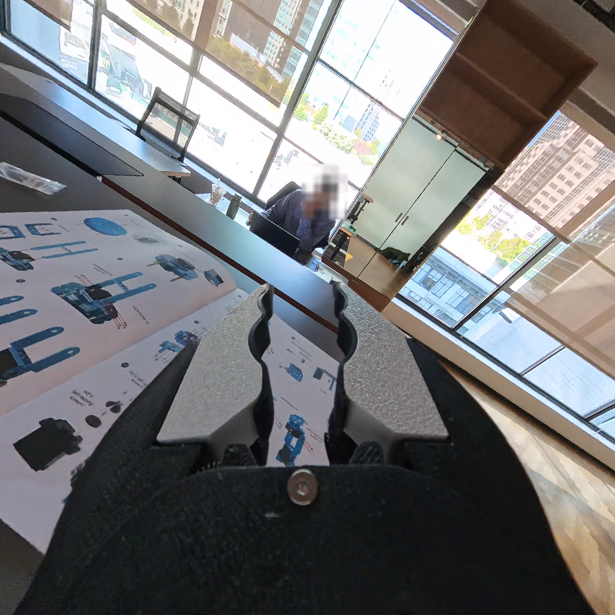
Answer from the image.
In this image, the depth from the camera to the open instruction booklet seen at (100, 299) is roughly 0.8 feet.
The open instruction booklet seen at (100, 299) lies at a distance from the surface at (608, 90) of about 12.3 feet.
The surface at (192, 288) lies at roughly 1.0 feet from the camera.
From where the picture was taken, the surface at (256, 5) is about 8.7 feet away.
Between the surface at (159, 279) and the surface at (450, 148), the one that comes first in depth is the surface at (159, 279).
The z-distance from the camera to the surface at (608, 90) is 7.0 feet.
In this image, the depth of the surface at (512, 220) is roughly 9.7 feet.
